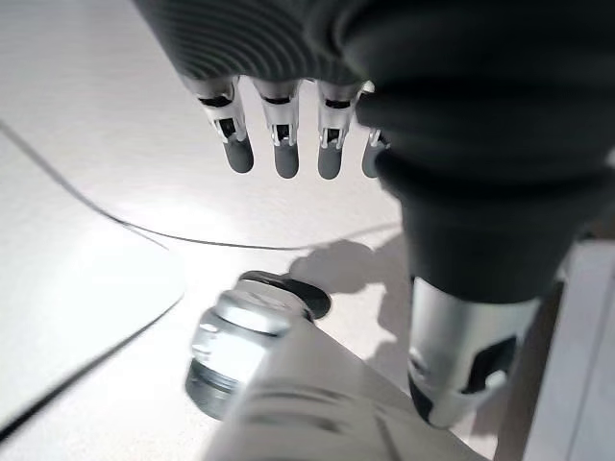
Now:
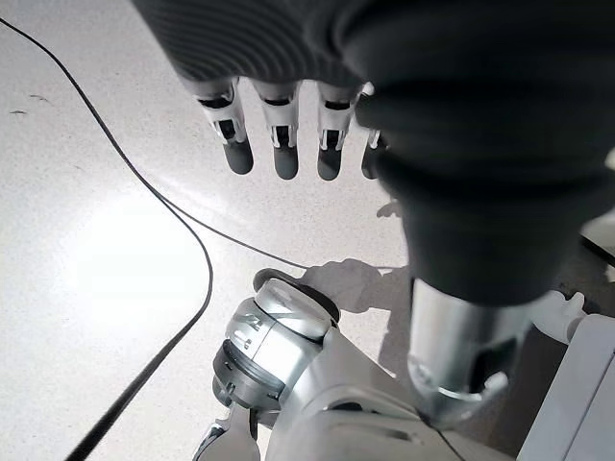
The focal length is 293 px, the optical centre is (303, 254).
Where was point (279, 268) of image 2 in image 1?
[262, 267]
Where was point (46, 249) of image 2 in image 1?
[23, 303]
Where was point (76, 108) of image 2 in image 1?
[16, 155]
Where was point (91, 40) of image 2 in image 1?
[15, 83]
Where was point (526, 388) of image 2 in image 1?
[531, 327]
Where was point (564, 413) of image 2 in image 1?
[570, 345]
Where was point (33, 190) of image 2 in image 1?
out of view
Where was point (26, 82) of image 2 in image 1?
out of view
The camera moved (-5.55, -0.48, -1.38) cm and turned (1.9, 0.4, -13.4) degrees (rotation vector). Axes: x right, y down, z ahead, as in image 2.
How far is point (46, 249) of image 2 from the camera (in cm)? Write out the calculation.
In image 1: (23, 303)
Lens distortion: small
Corrected for the turn = (23, 303) rotated by (-1.9, -0.4, 13.4) degrees = (13, 246)
Parallax in x = 13 - 46 = -33 px
Pixels from centre = 13 - 303 = -290 px
Depth = (focal length * move right - pixels from centre * move ahead) / parallax = (293 * (-5.55) - (-290) * (-1.38)) / (-33) = (-1626.15 - 400.2) / (-33) = -2026.35 / (-33) = 61.4 cm
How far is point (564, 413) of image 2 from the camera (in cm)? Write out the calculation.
In image 1: (570, 345)
Lens distortion: small
Corrected for the turn = (570, 345) rotated by (-1.9, -0.4, 13.4) degrees = (540, 415)
Parallax in x = 540 - 564 = -24 px
Pixels from centre = 540 - 303 = 237 px
Depth = (focal length * move right - pixels from centre * move ahead) / parallax = (293 * (-5.55) - 237 * (-1.38)) / (-24) = (-1626.15 - (-327.06)) / (-24) = -1299.09 / (-24) = 54.1 cm
